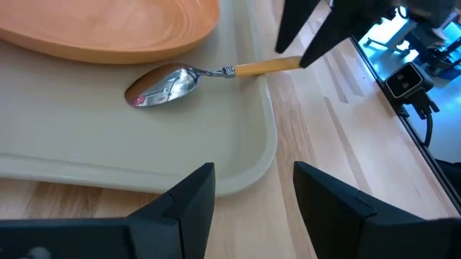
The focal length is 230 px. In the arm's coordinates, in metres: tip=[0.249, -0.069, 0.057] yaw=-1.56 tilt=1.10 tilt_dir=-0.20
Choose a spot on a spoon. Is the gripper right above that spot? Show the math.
Spoon: at (194, 75)
Where the gripper would land: (209, 221)
Gap right in the picture ~ -0.031 m
Gap up in the picture ~ 0.113 m
Picture right, in the arm's axes = (cos(yaw), sin(yaw)) = (cos(-1.56), sin(-1.56)) = (0.011, -1.000)
Picture up, in the arm's axes = (-sin(yaw), cos(yaw)) = (1.000, 0.011)
Move = gap right * picture right + gap up * picture up = -0.031 * (0.011, -1.000) + 0.113 * (1.000, 0.011) = (0.113, 0.032) m
Goal = tip + move = (0.249, -0.069) + (0.113, 0.032) = (0.362, -0.037) m
Length of the move = sqrt(0.113**2 + 0.032**2) = 0.117 m
Lined up (within 0.02 m)? 0.117 >= 0.02, so no
